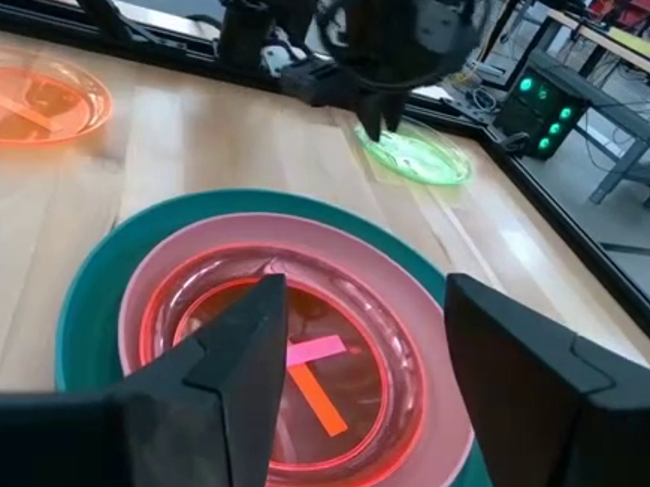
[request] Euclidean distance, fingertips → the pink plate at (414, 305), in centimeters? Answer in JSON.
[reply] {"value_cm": 21.3}
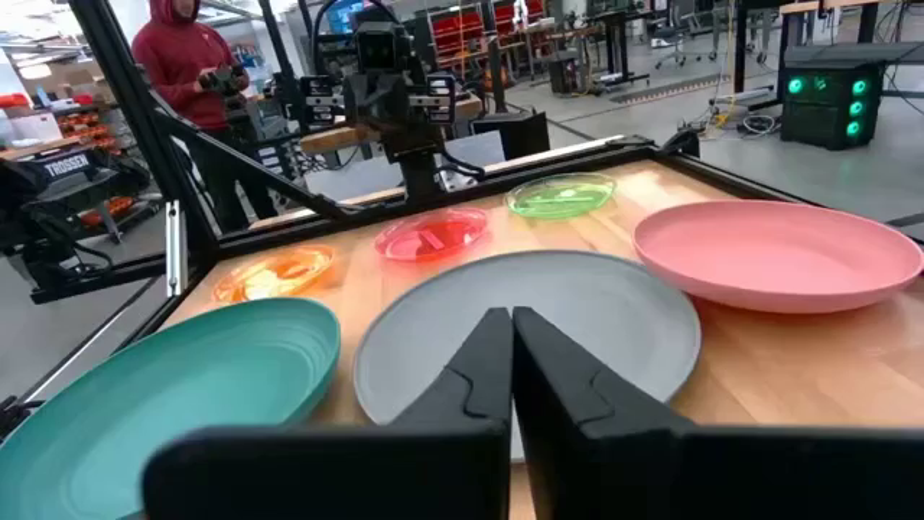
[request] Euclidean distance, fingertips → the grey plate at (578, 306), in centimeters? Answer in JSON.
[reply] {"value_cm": 31.0}
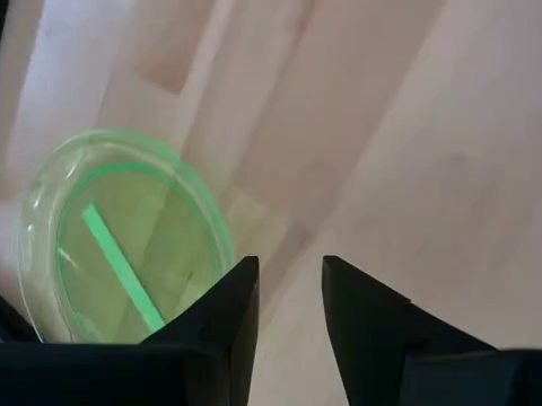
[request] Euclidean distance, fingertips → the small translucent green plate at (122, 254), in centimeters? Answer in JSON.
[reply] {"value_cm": 13.5}
